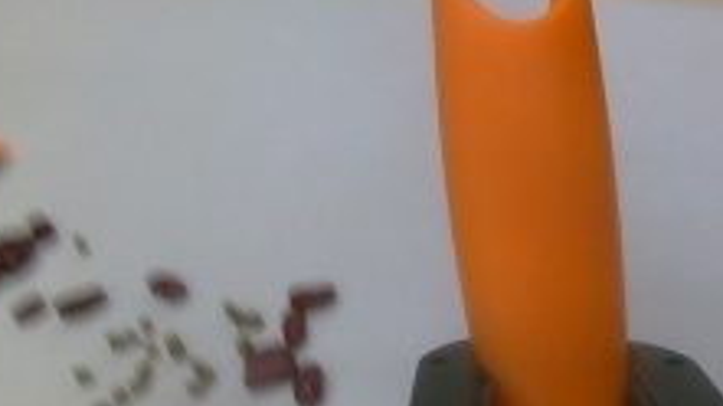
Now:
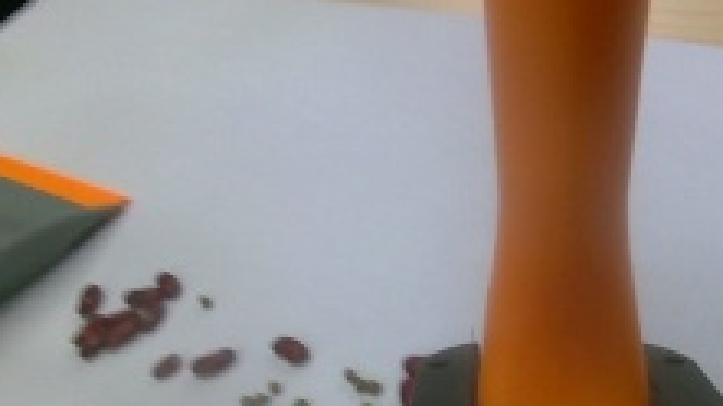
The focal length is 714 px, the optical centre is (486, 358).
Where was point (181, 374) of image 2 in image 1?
[45, 316]
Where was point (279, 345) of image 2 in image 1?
[156, 284]
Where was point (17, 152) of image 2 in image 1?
out of view
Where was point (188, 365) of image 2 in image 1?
[52, 305]
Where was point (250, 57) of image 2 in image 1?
[146, 11]
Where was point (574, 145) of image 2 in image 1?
moved
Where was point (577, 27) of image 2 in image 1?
moved
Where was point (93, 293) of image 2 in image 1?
out of view
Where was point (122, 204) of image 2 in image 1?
out of view
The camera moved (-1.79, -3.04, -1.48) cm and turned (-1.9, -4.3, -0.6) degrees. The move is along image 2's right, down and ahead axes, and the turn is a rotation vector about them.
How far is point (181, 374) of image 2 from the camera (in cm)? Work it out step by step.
Same point in image 1: (45, 316)
Lens distortion: small
Without the rotation = (45, 316) rotated by (1.9, 4.3, 0.6) degrees = (115, 290)
Shift in y = 290 − 374 = -84 px
Pixels from centre = 290 − 358 = -68 px
Depth = (focal length × move down − pixels from centre × move ahead) ÷ shift = (714 × (-3.04) − (-68) × (-1.48)) ÷ (-84) = (-2170.56 − 100.64) ÷ (-84) = -2271.2 ÷ (-84) = 27.0 cm
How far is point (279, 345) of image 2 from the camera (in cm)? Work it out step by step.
Same point in image 1: (156, 284)
Lens distortion: small
Without the rotation = (156, 284) rotated by (1.9, 4.3, 0.6) degrees = (219, 260)
Shift in y = 260 − 345 = -85 px
Pixels from centre = 260 − 358 = -98 px
Depth = (focal length × move down − pixels from centre × move ahead) ÷ shift = (714 × (-3.04) − (-98) × (-1.48)) ÷ (-85) = (-2170.56 − 145.04) ÷ (-85) = -2315.6 ÷ (-85) = 27.2 cm
